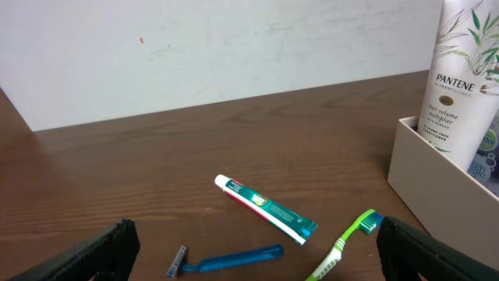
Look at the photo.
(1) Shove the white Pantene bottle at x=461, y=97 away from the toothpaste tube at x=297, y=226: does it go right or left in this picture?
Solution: right
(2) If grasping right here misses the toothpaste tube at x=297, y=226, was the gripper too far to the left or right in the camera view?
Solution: left
